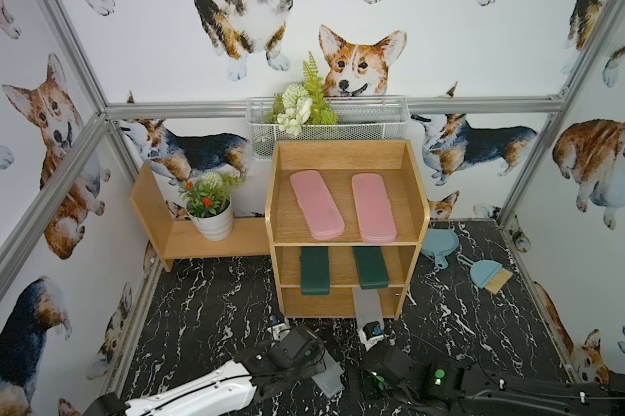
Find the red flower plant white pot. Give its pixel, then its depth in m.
(209, 203), 0.995 m
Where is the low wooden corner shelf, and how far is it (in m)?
(175, 239), 1.117 m
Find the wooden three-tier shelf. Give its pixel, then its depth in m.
(405, 192), 0.862 m
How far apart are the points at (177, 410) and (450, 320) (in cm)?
76.4
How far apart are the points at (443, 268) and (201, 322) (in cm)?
71.8
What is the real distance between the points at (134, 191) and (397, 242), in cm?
65.8
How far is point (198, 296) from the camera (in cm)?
106.5
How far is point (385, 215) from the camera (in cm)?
78.9
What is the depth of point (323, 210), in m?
0.801
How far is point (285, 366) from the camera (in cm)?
62.7
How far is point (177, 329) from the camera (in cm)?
99.4
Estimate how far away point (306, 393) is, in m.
0.878
